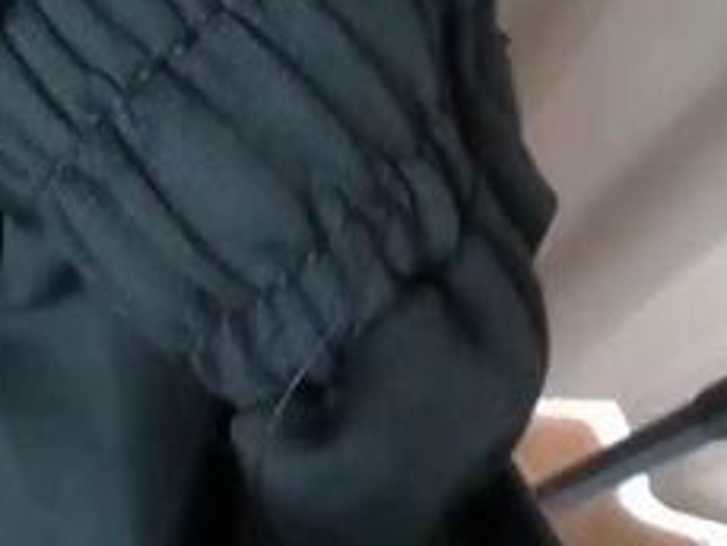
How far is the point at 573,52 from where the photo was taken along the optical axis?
101.7 centimetres

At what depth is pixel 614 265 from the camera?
3.793 ft

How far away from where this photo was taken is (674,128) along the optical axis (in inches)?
39.01

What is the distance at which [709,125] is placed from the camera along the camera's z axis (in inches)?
37.75

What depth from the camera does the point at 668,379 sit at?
3.955ft
